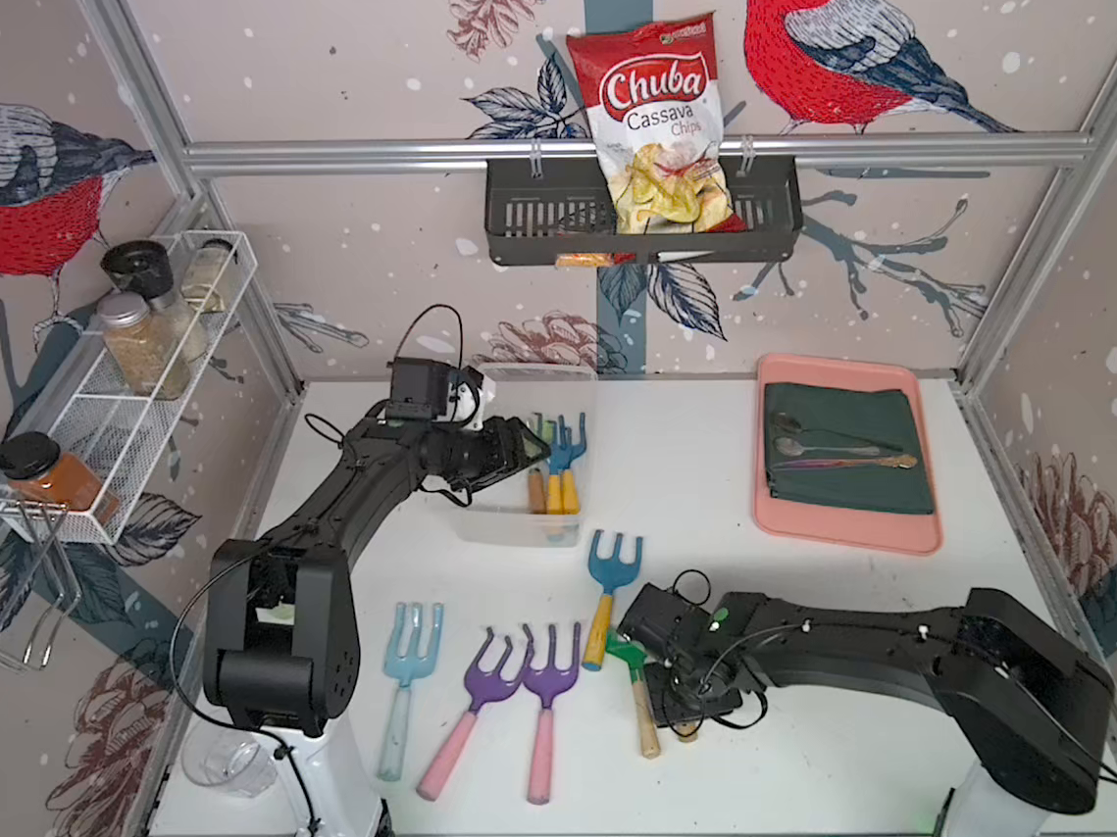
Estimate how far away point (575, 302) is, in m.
1.178
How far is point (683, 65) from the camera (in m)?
0.835
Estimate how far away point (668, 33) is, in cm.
83.1
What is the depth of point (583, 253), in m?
0.916
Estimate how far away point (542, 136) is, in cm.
96.8
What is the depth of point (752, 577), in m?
1.003
